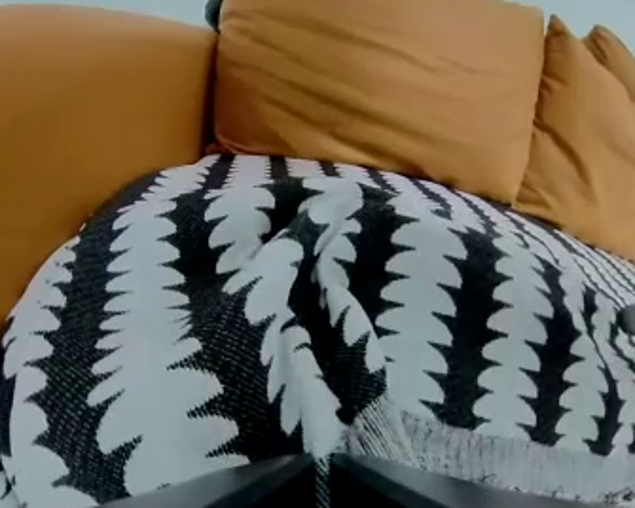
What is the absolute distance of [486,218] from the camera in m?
0.33

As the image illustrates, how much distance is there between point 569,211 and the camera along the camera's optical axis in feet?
1.49

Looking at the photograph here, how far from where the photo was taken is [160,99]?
0.934ft

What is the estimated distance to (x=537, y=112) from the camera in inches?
16.60

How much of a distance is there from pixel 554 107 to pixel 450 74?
22.3cm

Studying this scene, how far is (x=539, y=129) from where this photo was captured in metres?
0.43

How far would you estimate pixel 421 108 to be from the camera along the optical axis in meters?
0.38

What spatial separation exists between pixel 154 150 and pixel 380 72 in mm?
290

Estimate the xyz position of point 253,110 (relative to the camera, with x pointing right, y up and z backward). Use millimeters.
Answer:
(-86, 195, -380)

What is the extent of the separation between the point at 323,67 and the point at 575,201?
0.50 m

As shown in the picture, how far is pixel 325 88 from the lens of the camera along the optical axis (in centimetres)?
36.6

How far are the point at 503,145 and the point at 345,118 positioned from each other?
0.845 ft

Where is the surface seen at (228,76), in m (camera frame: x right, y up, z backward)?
(-0.118, 0.242, -0.365)

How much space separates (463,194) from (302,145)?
0.833ft

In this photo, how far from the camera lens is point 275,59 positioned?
351 mm

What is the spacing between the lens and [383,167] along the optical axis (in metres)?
0.43

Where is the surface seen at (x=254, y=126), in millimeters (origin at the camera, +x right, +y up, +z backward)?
(-85, 177, -389)

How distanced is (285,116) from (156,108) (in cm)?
16.4
